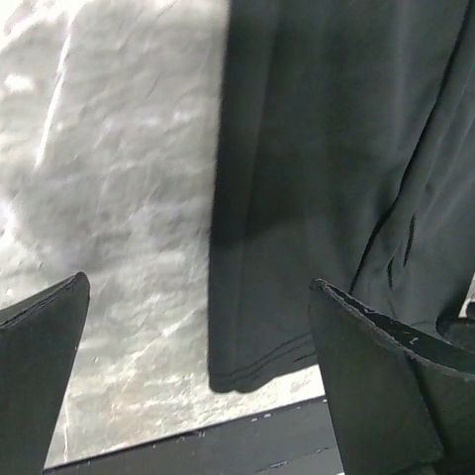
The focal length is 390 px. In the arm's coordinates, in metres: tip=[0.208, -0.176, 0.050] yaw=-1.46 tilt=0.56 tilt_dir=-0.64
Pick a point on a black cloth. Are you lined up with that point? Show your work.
Black cloth: at (375, 136)
Where the gripper would land: (165, 238)
Gap right in the picture ≈ 0.113 m
Gap up in the picture ≈ 0.041 m
Picture right, in the arm's axes = (cos(yaw), sin(yaw)) = (cos(-1.46), sin(-1.46)) = (0.111, -0.994)
Picture up, in the arm's axes = (-sin(yaw), cos(yaw)) = (0.994, 0.111)
Move = gap right * picture right + gap up * picture up = 0.113 * (0.111, -0.994) + 0.041 * (0.994, 0.111) = (0.053, -0.108) m
New position = tip + move = (0.208, -0.176) + (0.053, -0.108) = (0.261, -0.284) m
Distance to move = sqrt(0.053^2 + (-0.108)^2) = 0.120 m
Lined up (within 0.02 m)? 0.120 >= 0.02, so no
